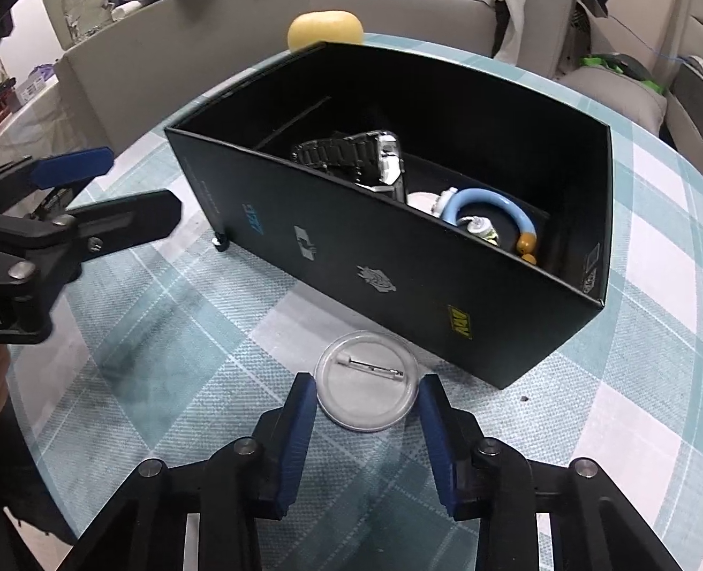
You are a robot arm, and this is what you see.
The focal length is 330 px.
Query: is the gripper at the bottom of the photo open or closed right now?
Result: it's open
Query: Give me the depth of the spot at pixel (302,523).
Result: ~10.0 cm
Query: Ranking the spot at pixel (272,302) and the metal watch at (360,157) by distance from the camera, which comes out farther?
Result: The metal watch at (360,157)
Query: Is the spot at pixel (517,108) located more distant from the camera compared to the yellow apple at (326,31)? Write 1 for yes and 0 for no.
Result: 0
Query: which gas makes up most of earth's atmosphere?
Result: nitrogen
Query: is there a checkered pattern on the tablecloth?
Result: yes, there is
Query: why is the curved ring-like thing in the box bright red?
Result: it's not red, it's mostly light blue with an orange-brown end.
